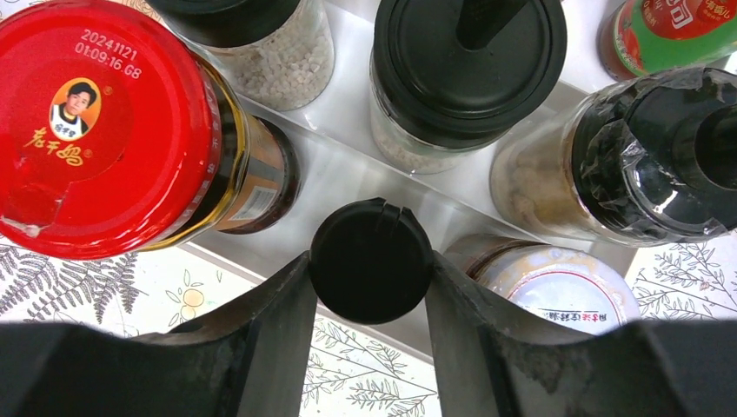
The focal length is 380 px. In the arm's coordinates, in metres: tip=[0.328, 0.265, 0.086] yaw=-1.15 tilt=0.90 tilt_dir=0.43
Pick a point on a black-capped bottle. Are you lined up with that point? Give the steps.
Black-capped bottle: at (372, 251)
Where the gripper would land, going straight down: (370, 259)
Offset right in the image ≈ 0.001 m
Offset up in the image ≈ 0.005 m
Image right, in the arm's axes = (cos(yaw), sin(yaw)) = (cos(-1.15), sin(-1.15)) = (0.408, -0.913)
Image up, in the arm's axes = (-sin(yaw), cos(yaw)) = (0.913, 0.408)
Move = offset right · image right + offset up · image up = 0.001 · (0.408, -0.913) + 0.005 · (0.913, 0.408) = (0.005, 0.001) m
Target = tip + move = (0.328, 0.265) + (0.005, 0.001) = (0.333, 0.266) m
Length of the move = √(0.005² + 0.001²) = 0.005 m
Lined up (within 0.02 m)? 0.005 < 0.02, so yes
